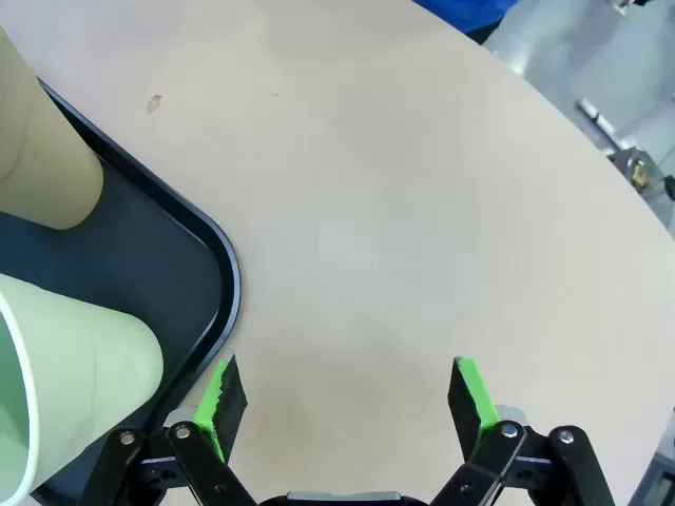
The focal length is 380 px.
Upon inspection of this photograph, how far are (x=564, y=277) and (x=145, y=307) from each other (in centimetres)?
31.9

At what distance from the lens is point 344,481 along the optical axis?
0.770 ft

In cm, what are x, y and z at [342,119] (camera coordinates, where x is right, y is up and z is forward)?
(-0.1, 10.8, 27.4)

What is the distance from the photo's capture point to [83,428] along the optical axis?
109 mm

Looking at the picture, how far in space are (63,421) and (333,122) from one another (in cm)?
25.3

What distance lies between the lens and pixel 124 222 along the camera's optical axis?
23.6 centimetres

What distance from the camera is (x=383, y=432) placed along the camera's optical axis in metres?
0.244

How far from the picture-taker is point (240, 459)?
22.8 centimetres

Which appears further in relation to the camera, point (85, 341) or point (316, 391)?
point (316, 391)

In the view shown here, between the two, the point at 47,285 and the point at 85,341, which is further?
the point at 47,285

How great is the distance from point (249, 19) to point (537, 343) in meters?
0.359

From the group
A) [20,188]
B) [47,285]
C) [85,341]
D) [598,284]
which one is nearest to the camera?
[85,341]

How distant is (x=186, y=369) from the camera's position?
0.227 meters

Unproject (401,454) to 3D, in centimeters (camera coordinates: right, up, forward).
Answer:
(4.1, -13.4, 24.3)

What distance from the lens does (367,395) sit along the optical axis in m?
0.246

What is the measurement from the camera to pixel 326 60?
28.1 centimetres

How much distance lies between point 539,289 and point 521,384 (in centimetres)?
7.6

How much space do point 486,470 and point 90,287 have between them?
10.18 inches

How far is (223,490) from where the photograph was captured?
0.236 feet

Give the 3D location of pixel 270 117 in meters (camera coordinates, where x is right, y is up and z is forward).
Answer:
(-0.054, 0.108, 0.267)

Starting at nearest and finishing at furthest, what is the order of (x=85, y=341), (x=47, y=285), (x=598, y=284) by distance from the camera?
(x=85, y=341) → (x=47, y=285) → (x=598, y=284)

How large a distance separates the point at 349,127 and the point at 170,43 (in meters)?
0.174

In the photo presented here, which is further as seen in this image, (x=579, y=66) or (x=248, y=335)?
(x=579, y=66)
